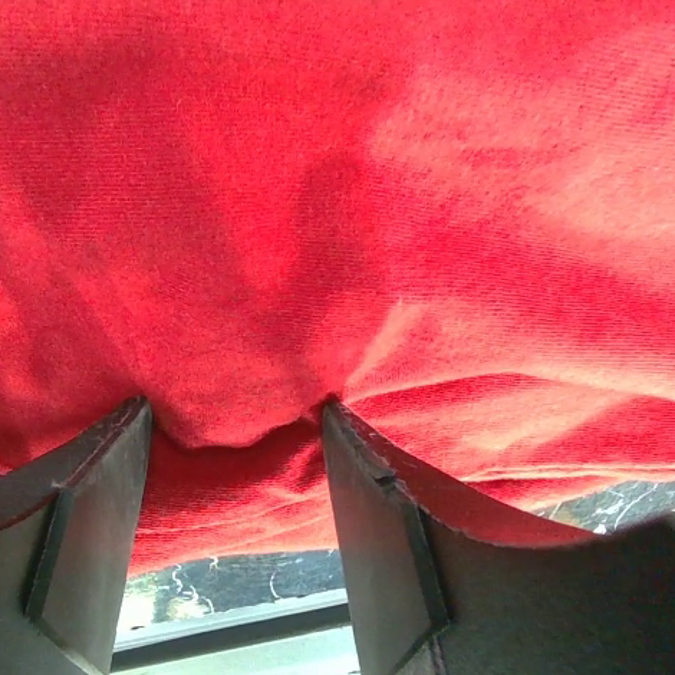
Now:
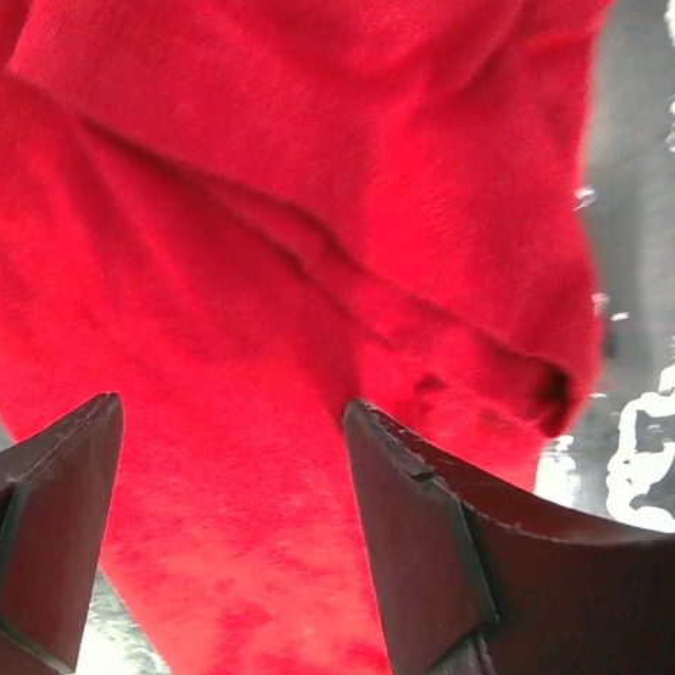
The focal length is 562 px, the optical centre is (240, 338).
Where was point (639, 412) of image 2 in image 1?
out of view
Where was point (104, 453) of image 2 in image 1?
on the gripper
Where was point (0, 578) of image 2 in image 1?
on the gripper
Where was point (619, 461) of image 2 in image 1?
out of view
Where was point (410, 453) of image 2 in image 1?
on the gripper
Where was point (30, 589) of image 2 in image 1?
on the gripper
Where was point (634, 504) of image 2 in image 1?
out of view
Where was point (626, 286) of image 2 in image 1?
out of view
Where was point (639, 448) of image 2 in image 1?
out of view
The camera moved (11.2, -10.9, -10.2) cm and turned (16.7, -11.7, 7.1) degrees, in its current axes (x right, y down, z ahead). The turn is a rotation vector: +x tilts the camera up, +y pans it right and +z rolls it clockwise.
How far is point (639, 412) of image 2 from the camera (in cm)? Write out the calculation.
Same point in image 1: out of view, so can't triangulate
Estimated depth ≈ 19.7 cm
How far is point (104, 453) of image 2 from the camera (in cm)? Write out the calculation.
Same point in image 1: it moves with the camera, so can't triangulate
Estimated depth ≈ 12.8 cm
